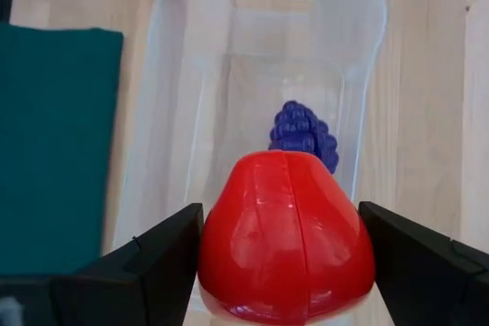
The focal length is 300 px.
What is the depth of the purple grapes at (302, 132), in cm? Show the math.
Physical span ≈ 4.4 cm
Edges: (275, 122), (337, 145)
Span in pixels = sqrt((337 - 275)^2 + (145 - 122)^2) = 66 px
Depth = focal length * physical span / span in pixels = 300 * 4.4 / 66 = 20.0 cm
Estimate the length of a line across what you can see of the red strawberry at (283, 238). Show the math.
Physical span ≈ 4.6 cm
Edges: (202, 238), (369, 238)
Span in pixels = 369 - 202 = 167 px
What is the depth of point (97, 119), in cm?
25.7
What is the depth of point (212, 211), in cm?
8.7
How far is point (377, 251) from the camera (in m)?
0.090
